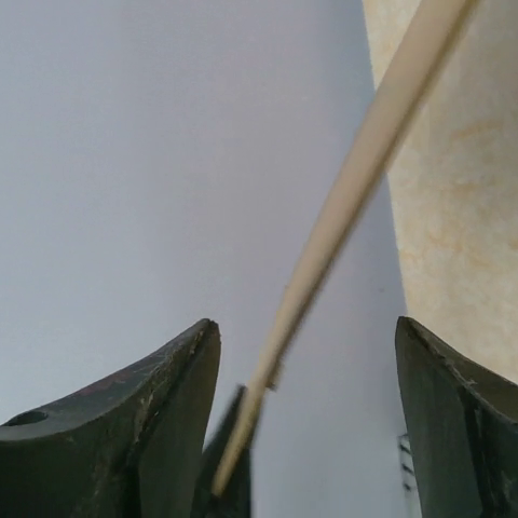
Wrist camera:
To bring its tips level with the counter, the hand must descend 256 mm.
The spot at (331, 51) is 20 mm above the counter.
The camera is 304 mm above the counter.
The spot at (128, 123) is 281 mm above the counter.
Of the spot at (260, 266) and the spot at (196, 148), the spot at (196, 148) is higher.
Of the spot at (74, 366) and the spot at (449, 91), the spot at (449, 91) is lower.
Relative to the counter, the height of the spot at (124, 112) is 282 mm.
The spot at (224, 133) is 176 mm above the counter.
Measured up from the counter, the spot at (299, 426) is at 142 mm.
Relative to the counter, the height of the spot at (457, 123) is 0 mm.
